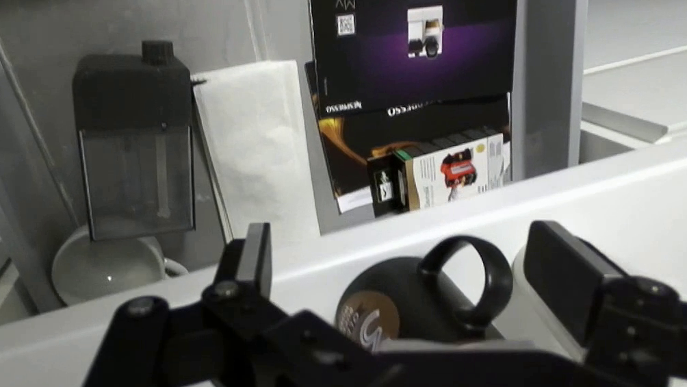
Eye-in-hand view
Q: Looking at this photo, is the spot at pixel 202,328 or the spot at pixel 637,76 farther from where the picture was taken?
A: spot at pixel 637,76
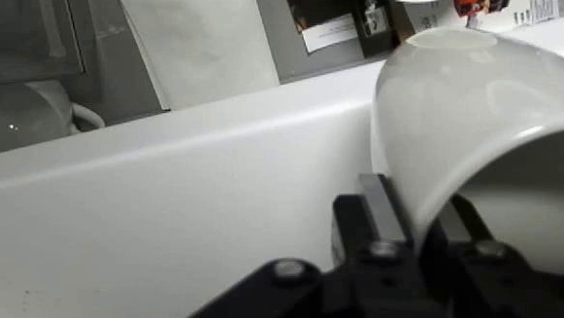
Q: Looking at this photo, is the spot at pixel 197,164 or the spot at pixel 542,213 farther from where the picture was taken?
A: spot at pixel 197,164
